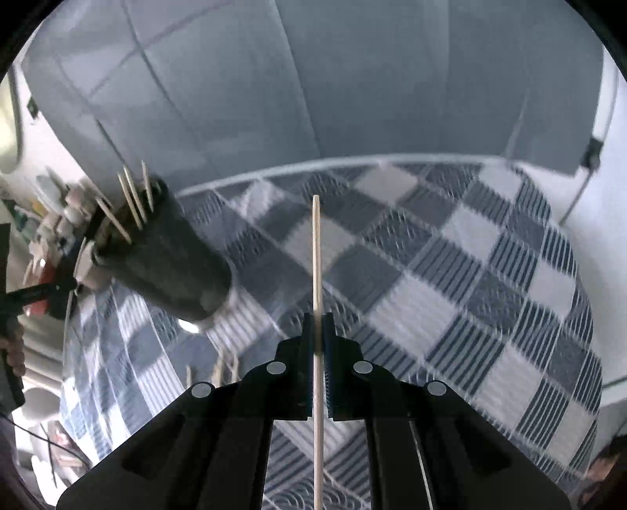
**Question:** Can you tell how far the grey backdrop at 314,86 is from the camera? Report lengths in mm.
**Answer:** Close to 268 millimeters.

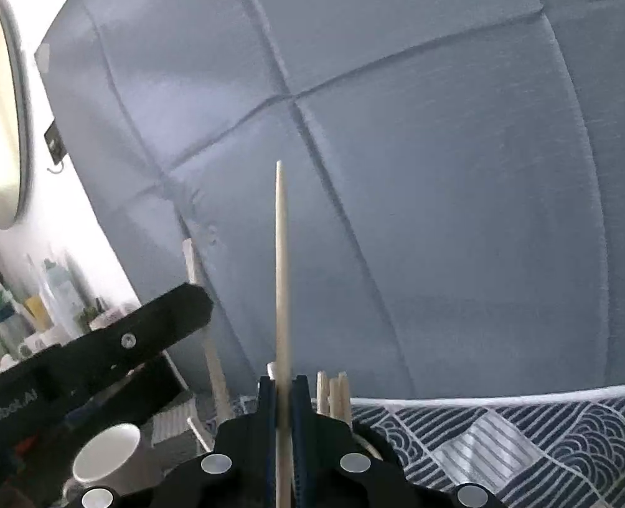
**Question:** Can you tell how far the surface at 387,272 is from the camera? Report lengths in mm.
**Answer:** Close to 322 millimeters.

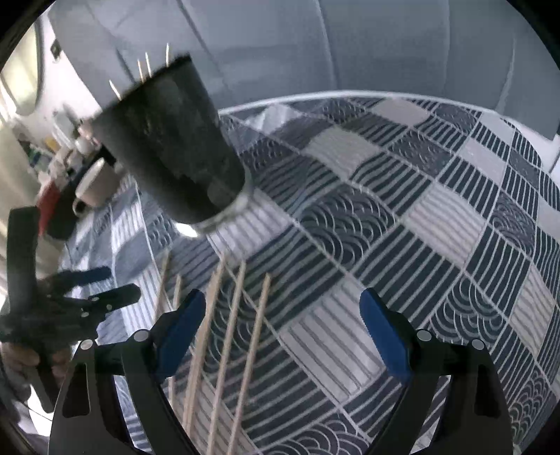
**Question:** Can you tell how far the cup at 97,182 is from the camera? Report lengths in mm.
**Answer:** Close to 308 millimeters.

